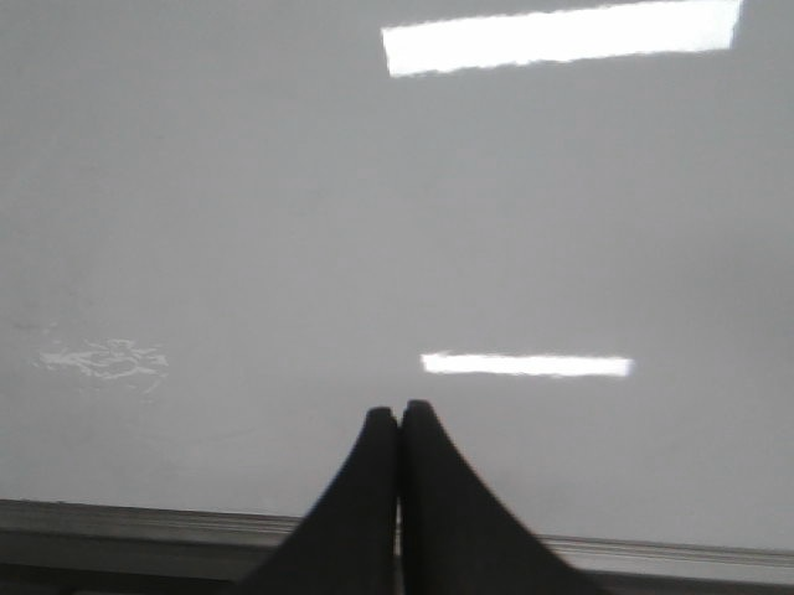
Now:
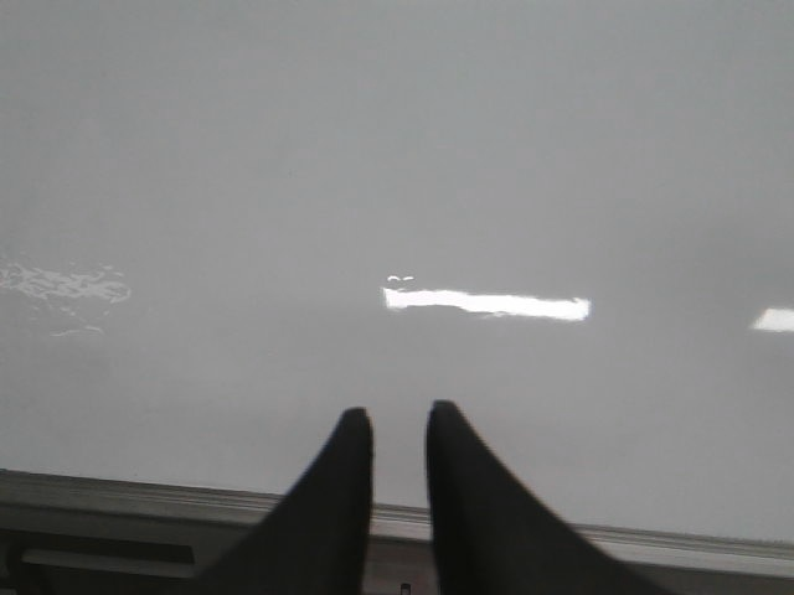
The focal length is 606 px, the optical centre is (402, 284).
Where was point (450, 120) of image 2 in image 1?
[467, 161]
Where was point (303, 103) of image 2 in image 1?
[333, 153]
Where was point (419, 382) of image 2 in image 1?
[449, 404]
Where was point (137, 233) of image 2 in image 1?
[186, 276]
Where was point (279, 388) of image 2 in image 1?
[317, 415]
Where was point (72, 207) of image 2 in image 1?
[129, 256]
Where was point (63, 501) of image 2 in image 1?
[116, 530]
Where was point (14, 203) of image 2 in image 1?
[78, 255]
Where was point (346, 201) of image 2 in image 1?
[374, 238]
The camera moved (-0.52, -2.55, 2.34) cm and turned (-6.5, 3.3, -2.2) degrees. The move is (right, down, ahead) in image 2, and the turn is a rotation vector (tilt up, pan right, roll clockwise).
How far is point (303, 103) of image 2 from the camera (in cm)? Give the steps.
Same point in image 1: (333, 153)
Lens distortion: small
Without the rotation = (333, 153) rotated by (6.5, -3.3, 2.2) degrees = (301, 74)
Parallax in y = 74 − 103 = -29 px
Pixels from centre = 74 − 284 = -210 px
Depth = (focal length × move down − pixels from centre × move ahead) / parallax = (606 × (-2.55) − (-210) × 2.34) / (-29) = (-1545.3 − (-491.4)) / (-29) = -1053.9 / (-29) = 36.3 cm
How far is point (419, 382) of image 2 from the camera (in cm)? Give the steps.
Same point in image 1: (449, 404)
Lens distortion: small
Without the rotation = (449, 404) rotated by (6.5, -3.3, 2.2) degrees = (410, 335)
Parallax in y = 335 − 382 = -47 px
Pixels from centre = 335 − 284 = 51 px
Depth = (focal length × move down − pixels from centre × move ahead) / parallax = (606 × (-2.55) − 51 × 2.34) / (-47) = (-1545.3 − 119.34) / (-47) = -1664.64 / (-47) = 35.4 cm
